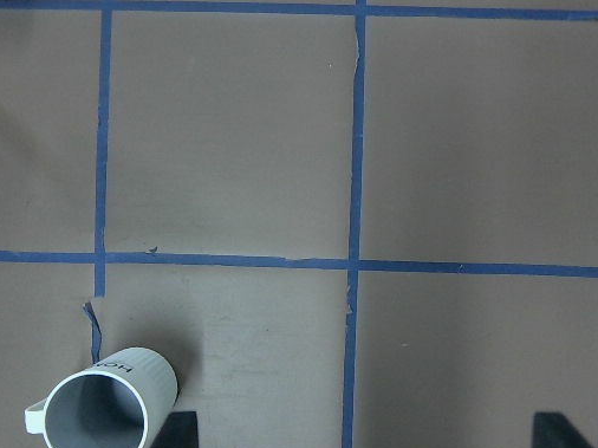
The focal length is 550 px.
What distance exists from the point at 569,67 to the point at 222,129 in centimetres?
33.0

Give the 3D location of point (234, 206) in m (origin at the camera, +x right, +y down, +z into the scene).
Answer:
(-0.061, -0.017, 0.524)

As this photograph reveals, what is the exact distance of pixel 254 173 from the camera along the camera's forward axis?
522 millimetres

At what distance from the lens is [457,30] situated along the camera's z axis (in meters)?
0.51

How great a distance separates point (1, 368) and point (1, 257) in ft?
0.35

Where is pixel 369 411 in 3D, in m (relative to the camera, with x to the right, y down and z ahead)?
(0.067, 0.178, 0.516)

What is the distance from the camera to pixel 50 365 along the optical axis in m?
0.54

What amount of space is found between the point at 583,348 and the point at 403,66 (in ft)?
1.03

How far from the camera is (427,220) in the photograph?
513 mm

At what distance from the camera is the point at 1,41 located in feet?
1.76

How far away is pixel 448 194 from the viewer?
0.51 meters

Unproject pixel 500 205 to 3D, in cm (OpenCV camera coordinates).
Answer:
(18.9, -1.8, 50.8)

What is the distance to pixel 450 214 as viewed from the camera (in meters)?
0.51

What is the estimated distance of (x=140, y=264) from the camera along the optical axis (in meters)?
0.53

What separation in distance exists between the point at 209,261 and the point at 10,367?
0.721ft

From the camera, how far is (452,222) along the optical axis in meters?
0.51

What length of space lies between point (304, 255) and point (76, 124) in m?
0.25

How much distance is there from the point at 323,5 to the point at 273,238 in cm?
22.4
